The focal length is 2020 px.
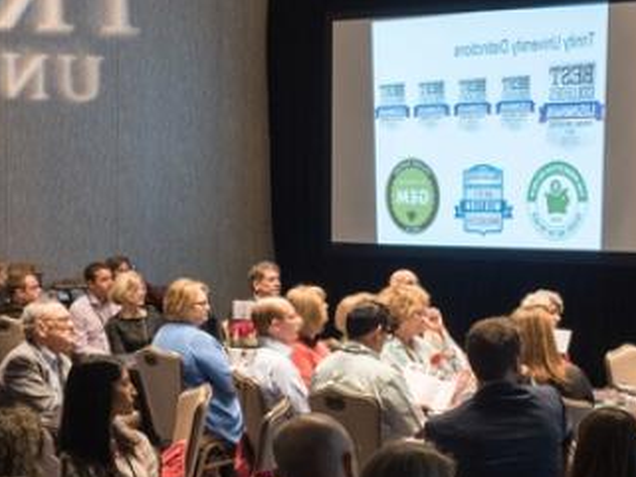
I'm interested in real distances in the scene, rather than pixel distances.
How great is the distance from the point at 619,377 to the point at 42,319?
10.4 feet

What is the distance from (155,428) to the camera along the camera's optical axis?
9.25 metres

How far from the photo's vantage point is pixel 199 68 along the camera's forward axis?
1638 centimetres

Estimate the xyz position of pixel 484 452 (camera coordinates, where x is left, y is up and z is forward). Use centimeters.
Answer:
(-51, -65, 616)

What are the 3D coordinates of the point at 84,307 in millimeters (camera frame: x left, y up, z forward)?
(1339, -398, 11724)

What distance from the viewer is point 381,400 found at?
7756 millimetres

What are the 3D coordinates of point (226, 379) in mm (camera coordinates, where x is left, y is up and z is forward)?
(405, -628, 9082)

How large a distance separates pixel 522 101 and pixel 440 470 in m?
11.1

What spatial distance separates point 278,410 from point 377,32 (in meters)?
7.80

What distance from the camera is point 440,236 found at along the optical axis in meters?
15.1

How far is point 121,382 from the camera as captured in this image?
556 cm

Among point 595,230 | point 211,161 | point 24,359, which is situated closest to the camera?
point 24,359

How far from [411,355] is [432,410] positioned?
0.48 m

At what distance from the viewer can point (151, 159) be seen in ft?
53.0

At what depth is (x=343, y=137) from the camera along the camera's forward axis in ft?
52.0

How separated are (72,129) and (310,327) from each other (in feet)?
20.8

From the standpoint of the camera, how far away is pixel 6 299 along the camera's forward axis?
12930 millimetres

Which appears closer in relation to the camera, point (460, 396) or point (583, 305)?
point (460, 396)

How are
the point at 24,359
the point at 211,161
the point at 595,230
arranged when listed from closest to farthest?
the point at 24,359 < the point at 595,230 < the point at 211,161

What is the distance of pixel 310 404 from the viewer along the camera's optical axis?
26.3 feet

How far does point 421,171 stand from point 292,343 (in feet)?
20.6

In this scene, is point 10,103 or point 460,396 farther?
point 10,103

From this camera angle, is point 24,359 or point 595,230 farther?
point 595,230
